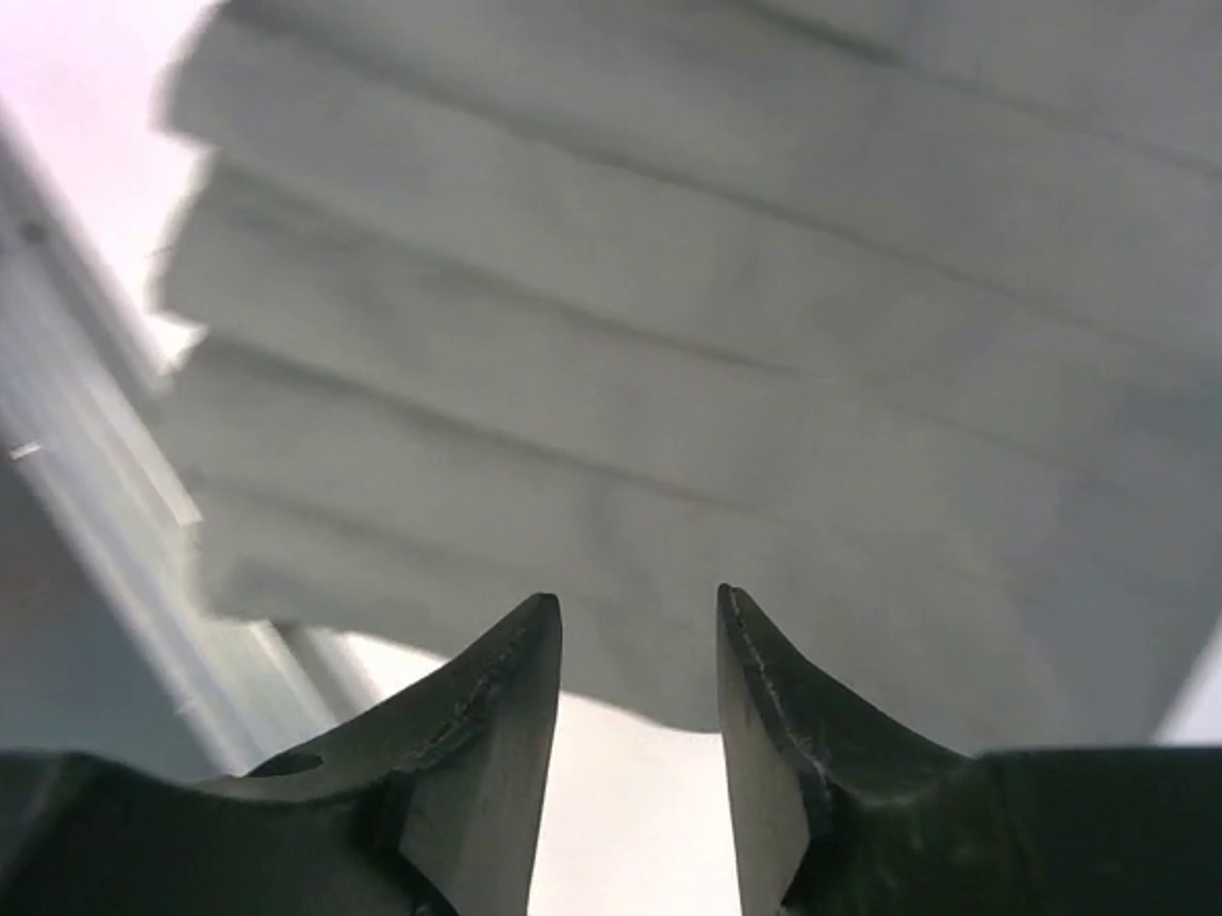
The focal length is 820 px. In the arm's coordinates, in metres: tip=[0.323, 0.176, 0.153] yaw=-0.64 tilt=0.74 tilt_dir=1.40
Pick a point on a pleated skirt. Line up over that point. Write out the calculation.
Pleated skirt: at (786, 373)
Going straight down, the gripper lands at: (804, 477)
Offset right in the image: about -0.006 m
Offset up in the image: about 0.033 m
Image right, in the arm's axes = (cos(yaw), sin(yaw)) = (cos(-0.64), sin(-0.64)) = (0.802, -0.597)
Image up, in the arm's axes = (-sin(yaw), cos(yaw)) = (0.597, 0.802)
Move = offset right * image right + offset up * image up = -0.006 * (0.802, -0.597) + 0.033 * (0.597, 0.802) = (0.015, 0.030) m
Target = tip + move = (0.323, 0.176) + (0.015, 0.030) = (0.338, 0.206) m
Length of the move = sqrt(0.015^2 + 0.030^2) = 0.034 m
Already lined up (within 0.02 m)? 0.034 >= 0.02, so no
